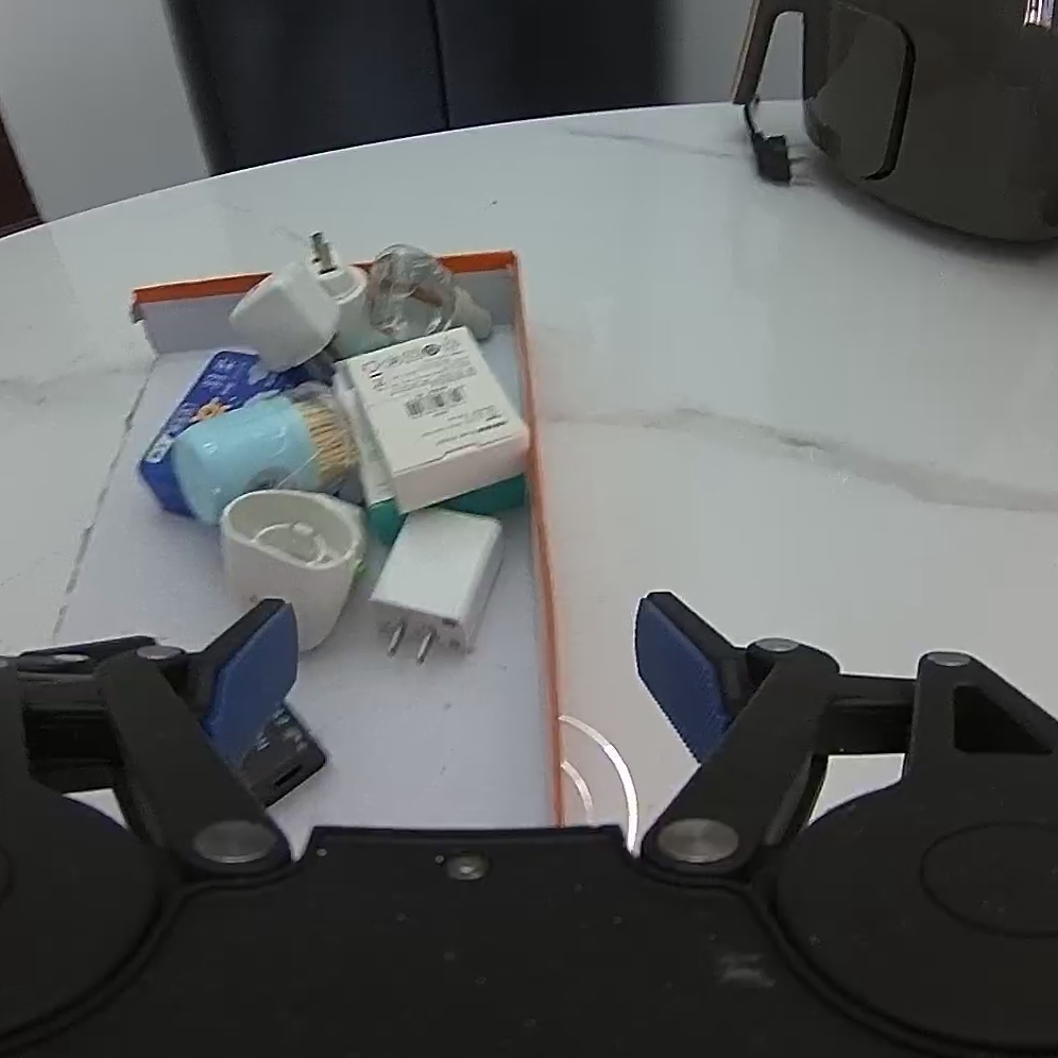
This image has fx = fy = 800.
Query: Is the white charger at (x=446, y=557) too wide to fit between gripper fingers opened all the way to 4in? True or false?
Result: false
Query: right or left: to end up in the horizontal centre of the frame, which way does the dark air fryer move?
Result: left
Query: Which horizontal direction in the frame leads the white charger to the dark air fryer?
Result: right
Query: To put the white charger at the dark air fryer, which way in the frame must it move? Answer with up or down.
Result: up
